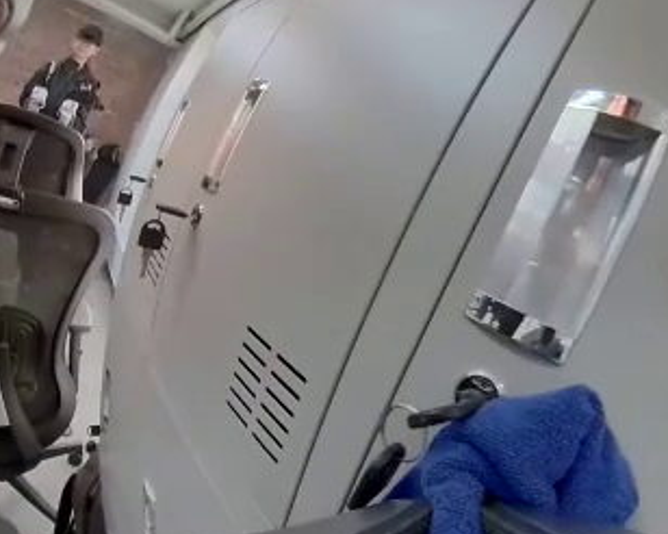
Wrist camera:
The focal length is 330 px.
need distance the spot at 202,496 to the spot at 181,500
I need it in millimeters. around 58 millimeters
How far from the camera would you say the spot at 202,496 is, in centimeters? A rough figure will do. around 25 centimeters
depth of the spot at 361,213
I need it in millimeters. around 173 millimeters
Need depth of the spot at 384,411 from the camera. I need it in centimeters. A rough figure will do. around 13 centimeters
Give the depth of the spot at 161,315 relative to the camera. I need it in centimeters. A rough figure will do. around 35 centimeters
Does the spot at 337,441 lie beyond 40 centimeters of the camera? no
